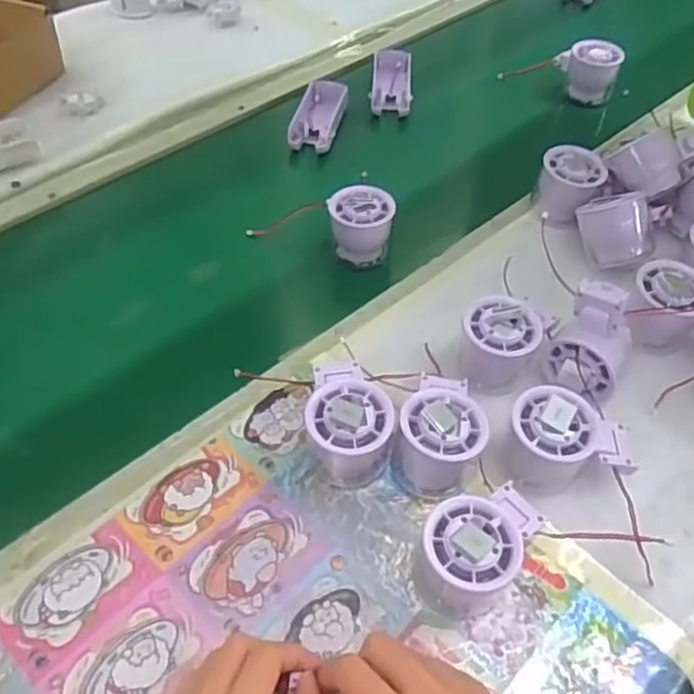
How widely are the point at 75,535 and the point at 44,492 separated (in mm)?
82

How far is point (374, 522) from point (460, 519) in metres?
0.074

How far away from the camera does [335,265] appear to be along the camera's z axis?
66.0 centimetres

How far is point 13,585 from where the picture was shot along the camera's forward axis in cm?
43.3

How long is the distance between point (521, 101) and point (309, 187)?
11.68 inches

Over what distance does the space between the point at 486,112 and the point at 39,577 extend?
677 millimetres

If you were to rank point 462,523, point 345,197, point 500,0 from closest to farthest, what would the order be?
point 462,523 → point 345,197 → point 500,0

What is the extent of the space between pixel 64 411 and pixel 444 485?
0.952 feet

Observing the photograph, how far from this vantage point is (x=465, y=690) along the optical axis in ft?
1.228

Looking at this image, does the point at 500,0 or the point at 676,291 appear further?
the point at 500,0

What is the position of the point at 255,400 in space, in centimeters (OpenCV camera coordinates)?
(-7.0, 4.1, 53.3)

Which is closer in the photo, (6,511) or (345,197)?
(6,511)

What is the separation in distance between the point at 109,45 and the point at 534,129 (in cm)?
52.1

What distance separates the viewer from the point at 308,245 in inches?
26.01

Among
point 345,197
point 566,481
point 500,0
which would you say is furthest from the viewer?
point 500,0

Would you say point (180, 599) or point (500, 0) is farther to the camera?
point (500, 0)

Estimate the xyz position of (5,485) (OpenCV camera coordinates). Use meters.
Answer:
(-0.250, 0.101, 0.510)

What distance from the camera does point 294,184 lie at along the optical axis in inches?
29.07

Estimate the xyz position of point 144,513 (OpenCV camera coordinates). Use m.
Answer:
(-0.136, 0.111, 0.465)

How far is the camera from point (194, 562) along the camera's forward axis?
0.447 m

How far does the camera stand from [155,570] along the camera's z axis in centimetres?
44.3

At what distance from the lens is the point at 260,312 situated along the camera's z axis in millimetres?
613

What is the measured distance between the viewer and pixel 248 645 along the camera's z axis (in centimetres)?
37.7
